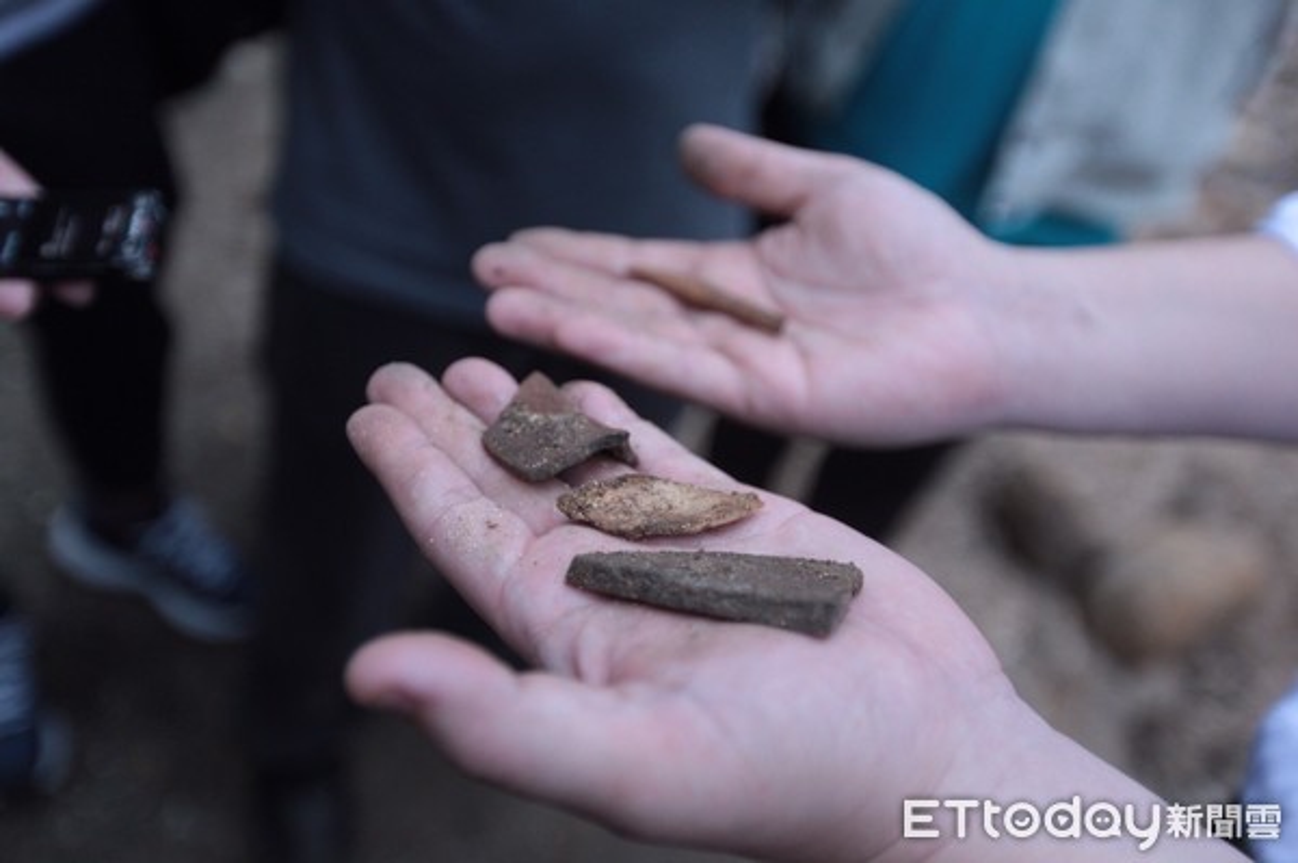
1. Tell me how wide the sneaker located at (163, 569) is. Report lengths in feet. Tell me briefly.
About 0.4 ft, judging by the image.
